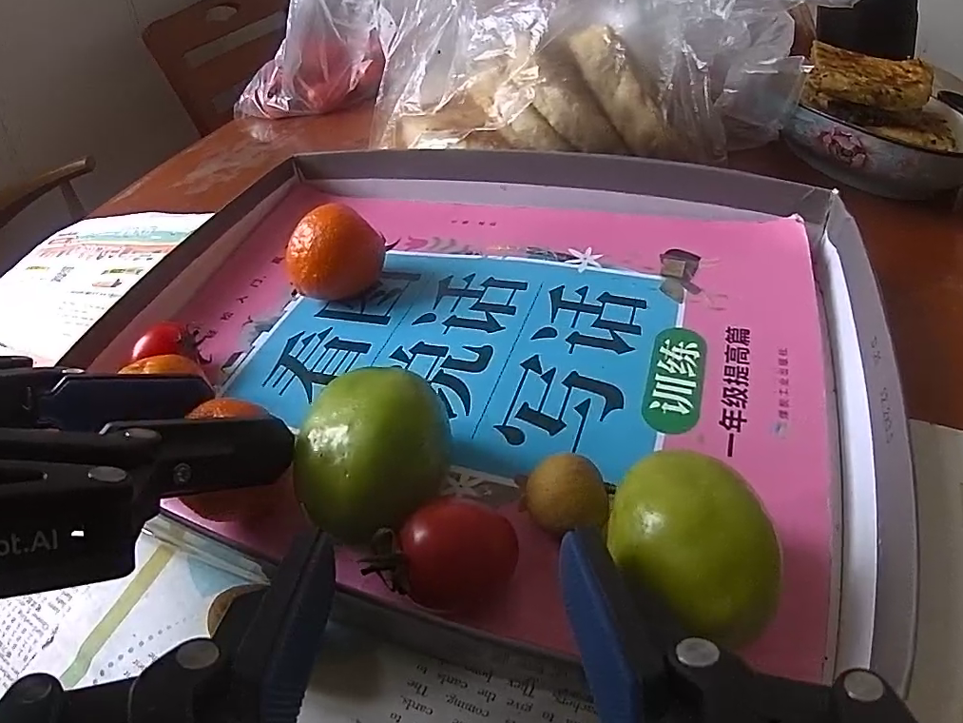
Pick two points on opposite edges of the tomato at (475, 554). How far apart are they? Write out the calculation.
True size ≈ 2.8 cm
Edges: (401, 554), (519, 554)
Size in the image = 519 - 401 = 118 px
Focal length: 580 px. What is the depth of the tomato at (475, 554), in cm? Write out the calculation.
Distance = focal length · true size / size in the image = 580 · 2.8 / 118 = 13.8 cm
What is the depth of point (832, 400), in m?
0.172
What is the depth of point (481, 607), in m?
0.138
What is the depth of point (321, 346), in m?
0.236
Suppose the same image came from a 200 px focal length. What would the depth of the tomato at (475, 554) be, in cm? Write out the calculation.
Distance = focal length · true size / size in the image = 200 · 2.8 / 118 = 4.7 cm
